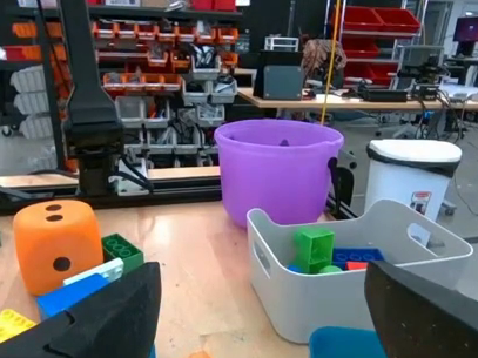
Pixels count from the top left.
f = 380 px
how far sideways is the orange dotted die at 56,231 from the tool tip
(Unit: metres)
Answer:
0.177 left
After a 0.3m push forward along its pointing axis, is the end effector still shy of the orange dotted die at 56,231?
Answer:
no
